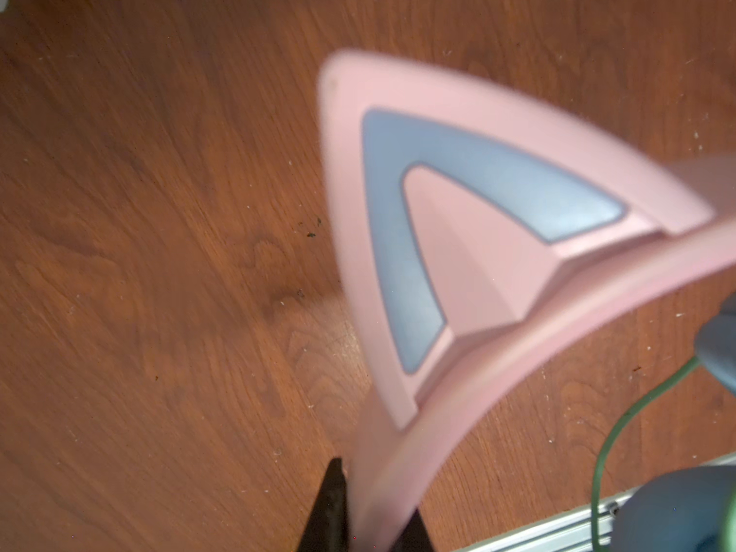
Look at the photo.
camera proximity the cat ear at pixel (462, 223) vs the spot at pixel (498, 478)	cat ear at pixel (462, 223)
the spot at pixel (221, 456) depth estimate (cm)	23.0
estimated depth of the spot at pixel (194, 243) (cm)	17.9
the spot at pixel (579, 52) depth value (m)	0.168
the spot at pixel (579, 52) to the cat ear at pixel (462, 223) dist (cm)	18.3
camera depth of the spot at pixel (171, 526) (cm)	24.8
